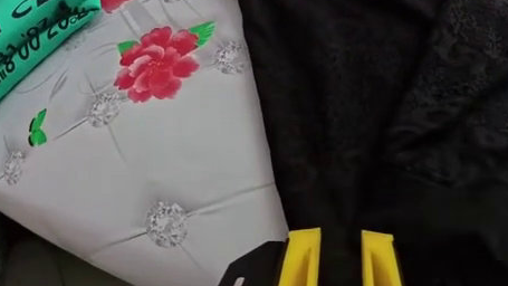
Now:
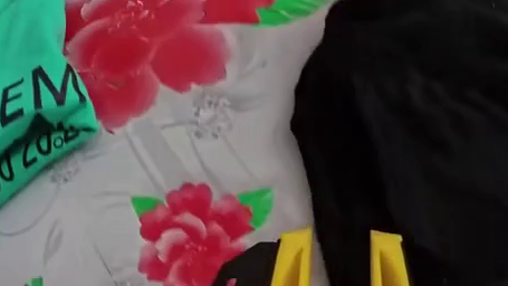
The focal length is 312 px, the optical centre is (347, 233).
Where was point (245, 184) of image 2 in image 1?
[194, 21]
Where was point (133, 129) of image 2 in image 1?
[124, 7]
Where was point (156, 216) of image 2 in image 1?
[132, 50]
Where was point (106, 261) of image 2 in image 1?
[93, 85]
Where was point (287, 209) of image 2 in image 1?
[224, 31]
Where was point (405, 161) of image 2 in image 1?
out of view
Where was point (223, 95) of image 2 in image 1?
out of view
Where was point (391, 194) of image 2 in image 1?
[302, 11]
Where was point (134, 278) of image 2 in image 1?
[109, 90]
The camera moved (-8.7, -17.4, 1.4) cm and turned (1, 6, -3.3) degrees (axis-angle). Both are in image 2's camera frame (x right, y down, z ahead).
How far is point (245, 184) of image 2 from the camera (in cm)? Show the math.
In image 1: (194, 21)
Lens distortion: too large to triangulate
Estimated depth ≈ 21.3 cm
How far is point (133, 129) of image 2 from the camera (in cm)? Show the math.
In image 1: (124, 7)
Lens distortion: too large to triangulate
Estimated depth ≈ 19.5 cm
